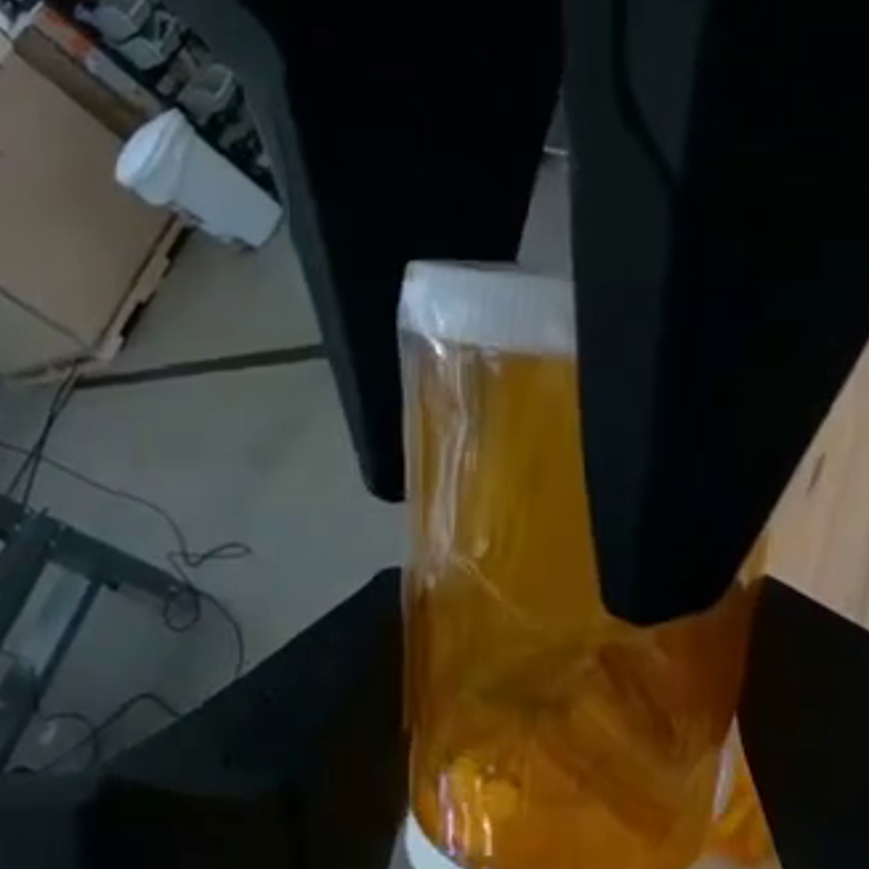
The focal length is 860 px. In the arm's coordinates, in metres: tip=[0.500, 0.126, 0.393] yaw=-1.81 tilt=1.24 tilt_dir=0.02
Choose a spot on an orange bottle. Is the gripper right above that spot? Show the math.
Orange bottle: pixel (500, 623)
Where the gripper would land: (584, 619)
Offset right in the picture ≈ 0.002 m
Offset up in the picture ≈ -0.014 m
Picture right, in the arm's axes = (cos(yaw), sin(yaw)) = (cos(-1.81), sin(-1.81)) = (-0.237, -0.972)
Picture up, in the arm's axes = (-sin(yaw), cos(yaw)) = (0.972, -0.237)
Move = offset right × picture right + offset up × picture up = 0.002 × (-0.237, -0.972) + (-0.014) × (0.972, -0.237) = (-0.014, 0.001) m
Target = tip + move = (0.500, 0.126) + (-0.014, 0.001) = (0.486, 0.127) m
Length of the move = √((-0.014)² + 0.001²) = 0.014 m
Lined up (within 0.02 m)? 0.014 < 0.02, so yes
